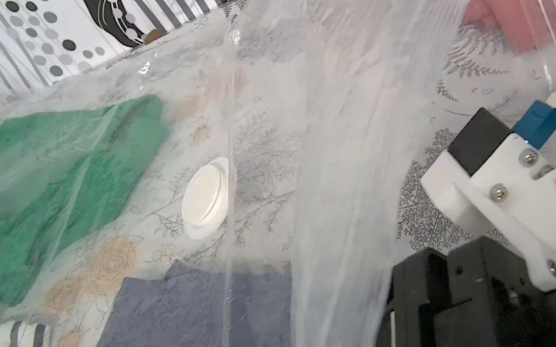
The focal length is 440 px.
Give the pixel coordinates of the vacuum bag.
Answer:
[375,76]

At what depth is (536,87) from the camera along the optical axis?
0.940ft

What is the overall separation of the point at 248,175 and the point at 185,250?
0.07 meters

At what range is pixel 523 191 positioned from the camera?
0.553 feet

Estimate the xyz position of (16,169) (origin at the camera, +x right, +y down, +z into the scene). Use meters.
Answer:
(-0.218, -0.002, 0.405)

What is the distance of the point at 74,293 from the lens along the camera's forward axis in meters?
0.34

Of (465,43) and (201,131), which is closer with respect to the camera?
(465,43)

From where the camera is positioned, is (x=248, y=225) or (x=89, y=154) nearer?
(x=248, y=225)

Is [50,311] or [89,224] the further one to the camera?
[89,224]

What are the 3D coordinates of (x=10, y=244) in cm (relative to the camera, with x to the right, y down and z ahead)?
(-19.9, 5.1, 36.1)

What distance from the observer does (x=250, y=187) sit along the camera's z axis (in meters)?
0.33

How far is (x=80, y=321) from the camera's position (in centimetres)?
32.8

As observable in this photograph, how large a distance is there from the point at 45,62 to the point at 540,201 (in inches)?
20.72

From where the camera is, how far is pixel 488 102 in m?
0.29

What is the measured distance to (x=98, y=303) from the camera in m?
0.33

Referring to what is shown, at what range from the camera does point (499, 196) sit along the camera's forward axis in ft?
0.58

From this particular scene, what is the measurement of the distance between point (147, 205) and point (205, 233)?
6.5cm

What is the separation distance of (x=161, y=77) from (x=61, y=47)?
0.15m
